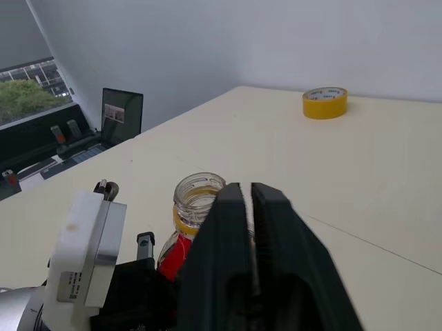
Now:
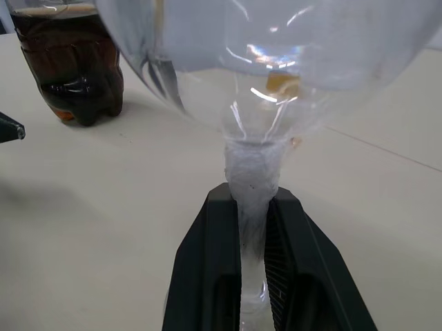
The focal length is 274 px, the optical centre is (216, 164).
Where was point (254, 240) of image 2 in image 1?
moved
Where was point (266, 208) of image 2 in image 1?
on the gripper
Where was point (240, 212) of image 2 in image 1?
on the gripper
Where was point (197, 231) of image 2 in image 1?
on the gripper
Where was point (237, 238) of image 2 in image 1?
on the gripper
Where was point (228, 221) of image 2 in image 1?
on the gripper
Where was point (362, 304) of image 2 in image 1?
on the gripper
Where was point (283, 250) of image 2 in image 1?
on the gripper
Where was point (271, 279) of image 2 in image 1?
on the gripper
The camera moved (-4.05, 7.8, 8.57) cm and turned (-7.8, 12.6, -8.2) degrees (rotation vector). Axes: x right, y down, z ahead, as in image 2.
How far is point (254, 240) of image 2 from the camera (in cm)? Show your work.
In image 1: it moved, so can't triangulate
Depth by eye ≈ 7.9 cm
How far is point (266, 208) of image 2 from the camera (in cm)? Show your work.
In image 1: it moves with the camera, so can't triangulate
Depth by eye ≈ 7.7 cm
